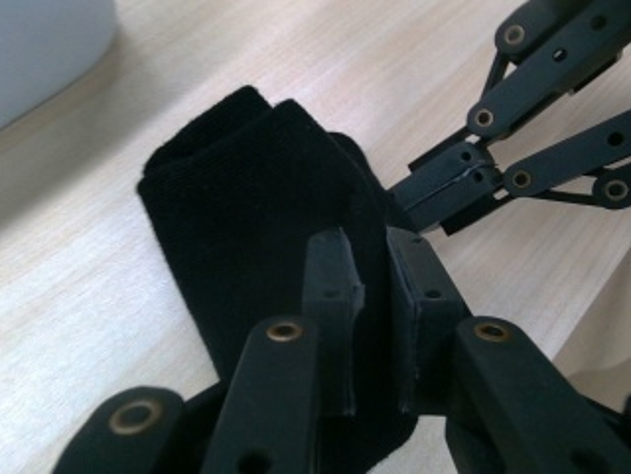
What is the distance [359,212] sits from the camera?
0.095 meters

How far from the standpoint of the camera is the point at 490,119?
11.8 centimetres

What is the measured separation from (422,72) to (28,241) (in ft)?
0.530

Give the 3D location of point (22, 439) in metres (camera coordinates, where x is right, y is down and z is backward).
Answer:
(-0.084, 0.058, -0.123)

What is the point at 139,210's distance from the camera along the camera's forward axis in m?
0.145

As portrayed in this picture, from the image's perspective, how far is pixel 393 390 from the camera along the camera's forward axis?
0.087 metres

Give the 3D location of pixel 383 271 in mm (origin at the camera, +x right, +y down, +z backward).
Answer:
(15, 7, -92)

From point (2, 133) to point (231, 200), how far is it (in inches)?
4.03

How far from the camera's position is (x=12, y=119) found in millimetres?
139

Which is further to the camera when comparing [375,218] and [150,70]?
[150,70]

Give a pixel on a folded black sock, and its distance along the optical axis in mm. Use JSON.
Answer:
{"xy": [251, 237], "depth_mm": 95}

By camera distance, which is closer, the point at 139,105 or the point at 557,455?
the point at 557,455

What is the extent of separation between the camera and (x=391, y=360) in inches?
3.44

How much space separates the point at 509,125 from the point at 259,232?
7.6cm

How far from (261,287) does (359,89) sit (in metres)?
0.109

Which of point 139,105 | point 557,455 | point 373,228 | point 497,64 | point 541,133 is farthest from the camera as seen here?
point 541,133

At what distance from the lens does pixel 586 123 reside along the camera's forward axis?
19.1cm

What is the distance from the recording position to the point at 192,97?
0.520 feet
